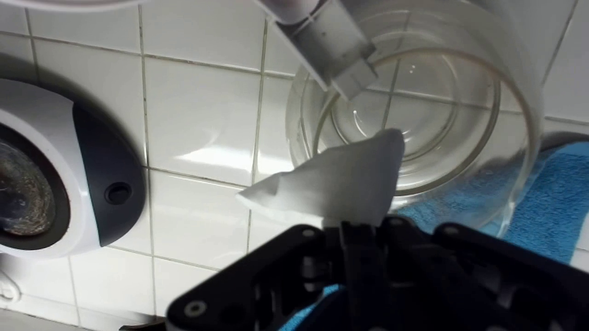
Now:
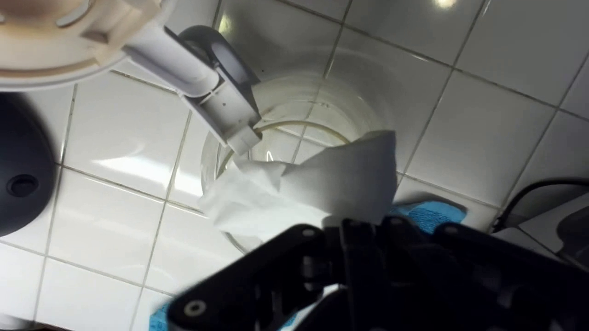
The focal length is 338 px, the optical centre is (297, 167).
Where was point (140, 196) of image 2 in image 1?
[226, 187]
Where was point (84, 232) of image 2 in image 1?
[181, 229]
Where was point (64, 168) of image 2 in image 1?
[151, 170]
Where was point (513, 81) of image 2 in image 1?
out of view
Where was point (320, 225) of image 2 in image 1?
moved
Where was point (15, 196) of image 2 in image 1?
[113, 204]
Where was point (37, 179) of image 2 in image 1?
[129, 185]
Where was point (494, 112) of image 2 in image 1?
out of view
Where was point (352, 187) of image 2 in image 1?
moved
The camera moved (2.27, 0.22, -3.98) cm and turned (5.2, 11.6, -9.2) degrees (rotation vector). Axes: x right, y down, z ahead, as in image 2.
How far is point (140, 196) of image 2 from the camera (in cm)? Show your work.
Same point in image 1: (226, 187)
Lens distortion: small
With the camera's turn undone = (226, 187) rotated by (-5.2, -11.6, 9.2) degrees = (144, 202)
Parallax in y = 202 - 196 = 6 px, too small to triangulate
Estimated depth ≈ 36.2 cm
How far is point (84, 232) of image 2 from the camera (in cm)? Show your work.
Same point in image 1: (181, 229)
Lens distortion: small
With the camera's turn undone = (181, 229) rotated by (-5.2, -11.6, 9.2) degrees = (82, 242)
Parallax in y = 242 - 232 = 10 px
Pixels from centre = 242 - 167 = 75 px
Depth = (focal length × move down - pixels from centre × move ahead) / parallax = (338 × 0.22 - 75 × (-3.98)) / 10 = (74.36 - (-298.5)) / 10 = 372.86 / 10 = 37.3 cm
